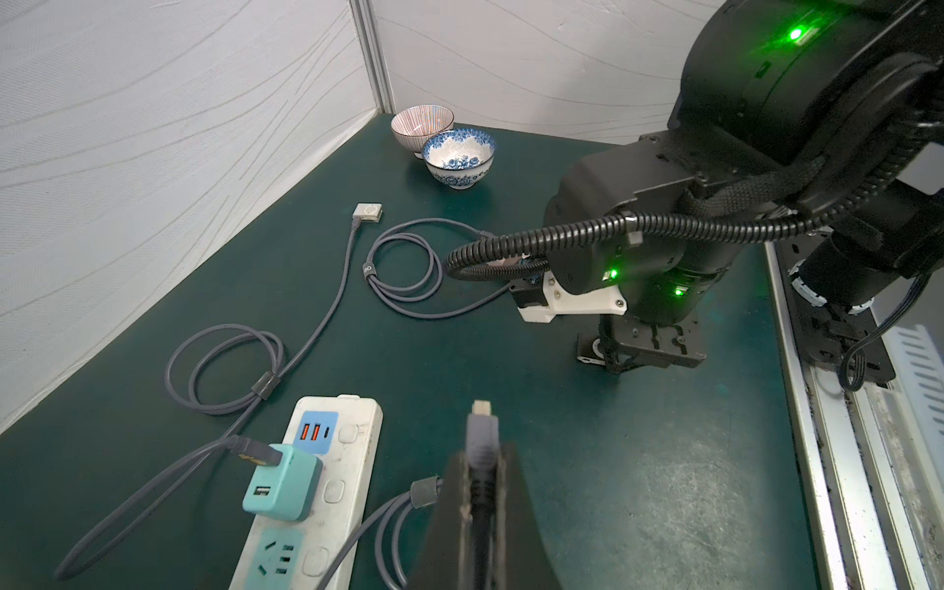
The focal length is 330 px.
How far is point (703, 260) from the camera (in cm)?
18.6
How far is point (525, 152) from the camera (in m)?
0.609
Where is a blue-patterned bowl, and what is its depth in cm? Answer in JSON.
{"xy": [460, 150], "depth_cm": 56.9}
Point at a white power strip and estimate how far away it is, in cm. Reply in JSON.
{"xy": [290, 551], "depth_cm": 24.0}
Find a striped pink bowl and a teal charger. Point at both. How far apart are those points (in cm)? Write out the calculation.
Striped pink bowl: at (421, 121), depth ~ 62.4 cm
Teal charger: at (280, 494), depth ~ 22.6 cm
Gap in the image plane ~ 42.4 cm
Depth gap = 62.4 - 22.6 = 39.8 cm
Straight-line distance = sqrt(gap in the image plane**2 + depth gap**2) = sqrt(42.4**2 + 39.8**2) = 58.2 cm
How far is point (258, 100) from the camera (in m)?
0.529
